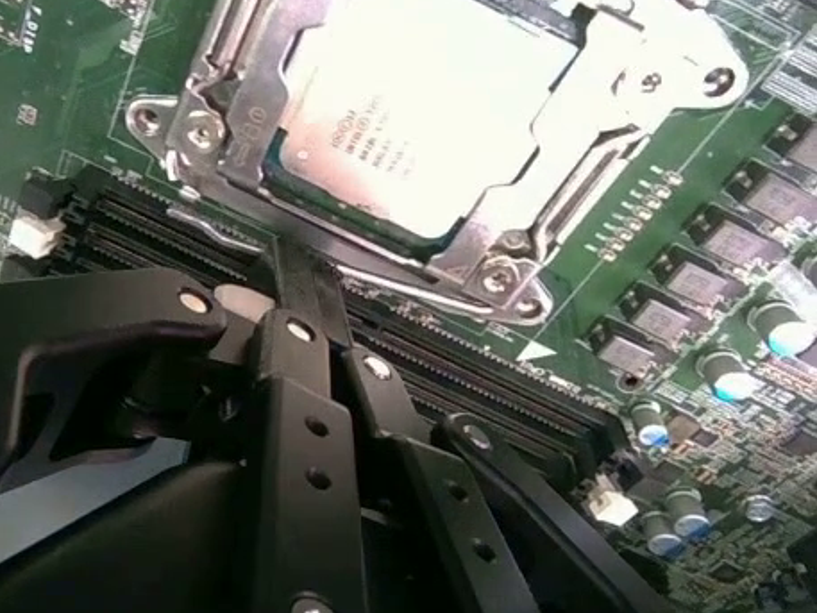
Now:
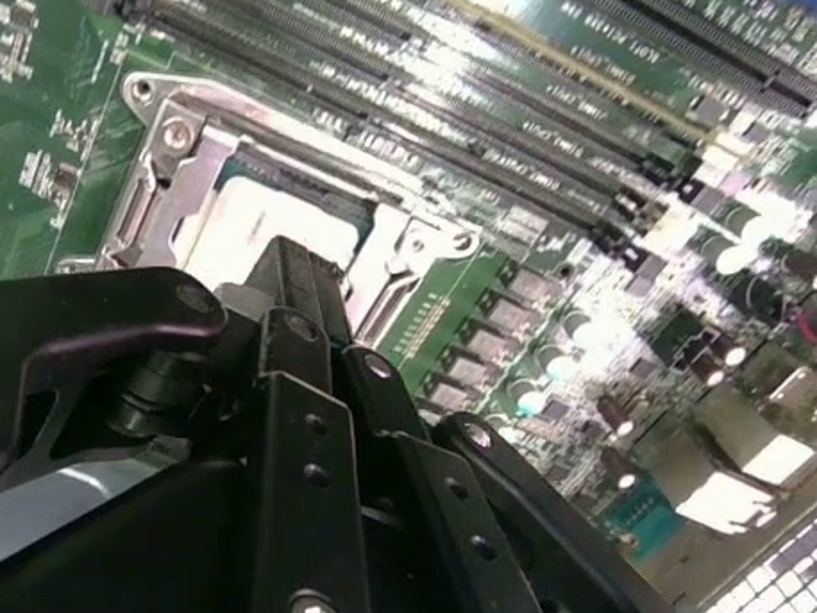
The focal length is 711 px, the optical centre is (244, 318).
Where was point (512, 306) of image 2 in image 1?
[787, 187]
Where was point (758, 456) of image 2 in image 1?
out of view
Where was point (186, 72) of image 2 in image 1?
out of view
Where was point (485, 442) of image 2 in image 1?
on the gripper
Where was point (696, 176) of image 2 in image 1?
out of view
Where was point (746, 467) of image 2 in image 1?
out of view
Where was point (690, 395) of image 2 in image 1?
out of view
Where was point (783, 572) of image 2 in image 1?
out of view
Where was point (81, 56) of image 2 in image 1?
out of view
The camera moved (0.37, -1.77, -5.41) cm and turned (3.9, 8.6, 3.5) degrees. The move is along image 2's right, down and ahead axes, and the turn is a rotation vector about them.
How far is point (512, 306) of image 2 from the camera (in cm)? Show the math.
In image 1: (787, 187)
Lens distortion: too large to triangulate
Estimated depth ≈ 20.1 cm
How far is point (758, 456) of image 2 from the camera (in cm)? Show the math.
In image 1: out of view, so can't triangulate
Estimated depth ≈ 19.7 cm
